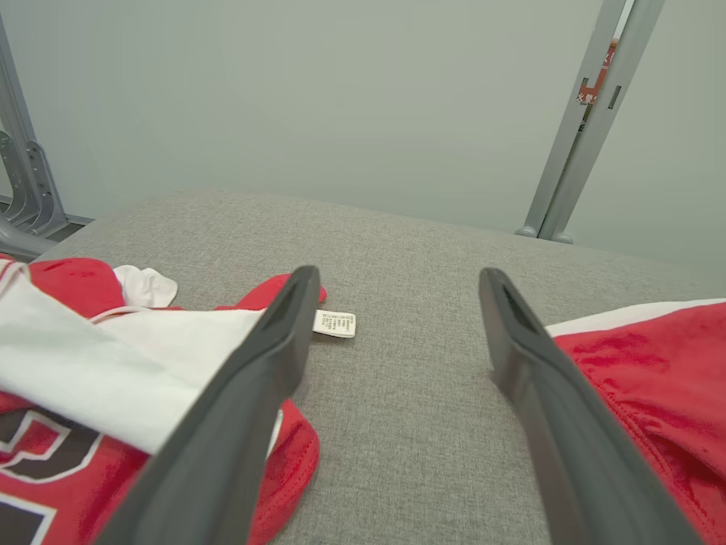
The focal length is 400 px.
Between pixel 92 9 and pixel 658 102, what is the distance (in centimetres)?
92.2

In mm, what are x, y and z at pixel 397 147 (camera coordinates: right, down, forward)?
(61, -220, 687)

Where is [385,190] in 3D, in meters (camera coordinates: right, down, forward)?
(0.044, -0.155, 0.739)

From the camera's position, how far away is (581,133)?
24.55 inches

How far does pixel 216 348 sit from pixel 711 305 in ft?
1.11

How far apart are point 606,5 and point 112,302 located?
0.69m

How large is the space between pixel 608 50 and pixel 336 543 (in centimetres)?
69.3

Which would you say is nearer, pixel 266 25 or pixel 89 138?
pixel 266 25

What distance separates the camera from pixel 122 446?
0.16 m

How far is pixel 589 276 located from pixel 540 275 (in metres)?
0.05

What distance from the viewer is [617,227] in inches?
27.42

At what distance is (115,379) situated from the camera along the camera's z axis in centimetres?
15.8

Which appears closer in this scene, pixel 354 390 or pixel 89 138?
pixel 354 390

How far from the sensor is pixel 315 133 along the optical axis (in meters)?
0.70

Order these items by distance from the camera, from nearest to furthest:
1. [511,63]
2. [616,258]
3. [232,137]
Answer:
[616,258]
[511,63]
[232,137]

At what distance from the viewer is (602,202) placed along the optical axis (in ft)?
2.22

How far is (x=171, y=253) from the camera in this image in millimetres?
341

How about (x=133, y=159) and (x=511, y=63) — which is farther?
(x=133, y=159)

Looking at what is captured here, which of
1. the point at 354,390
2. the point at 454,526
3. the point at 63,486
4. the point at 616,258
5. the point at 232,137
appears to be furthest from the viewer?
the point at 232,137

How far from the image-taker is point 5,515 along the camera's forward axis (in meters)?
0.14

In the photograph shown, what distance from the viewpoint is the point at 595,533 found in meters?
0.05

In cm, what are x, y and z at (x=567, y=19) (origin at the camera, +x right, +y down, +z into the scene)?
(29.2, -36.4, 53.2)

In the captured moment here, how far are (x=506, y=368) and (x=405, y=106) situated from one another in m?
0.64
